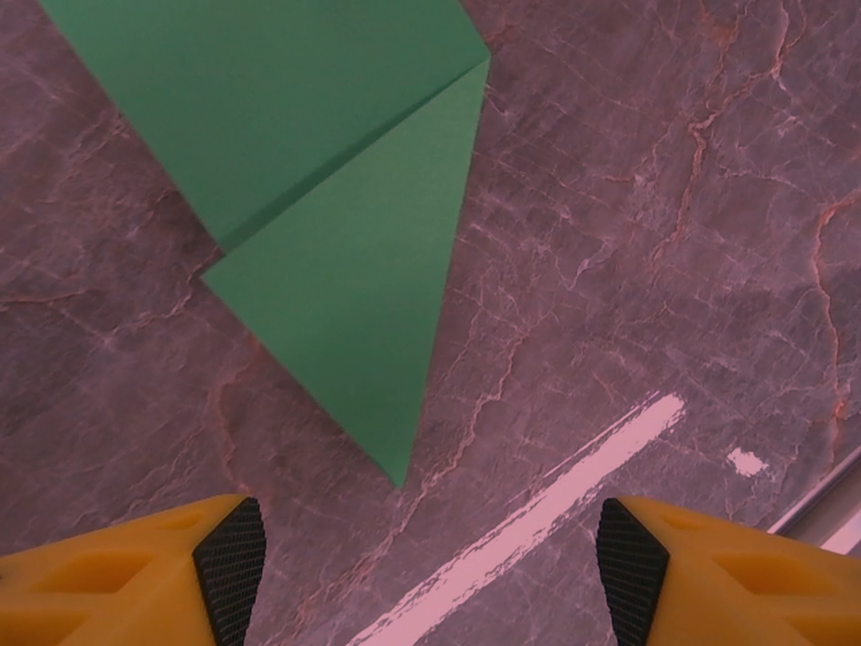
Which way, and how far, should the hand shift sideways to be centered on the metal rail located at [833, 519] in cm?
right 15.6 cm
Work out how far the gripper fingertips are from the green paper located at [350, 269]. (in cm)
~7.5 cm
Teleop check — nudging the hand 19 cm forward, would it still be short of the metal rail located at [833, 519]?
no
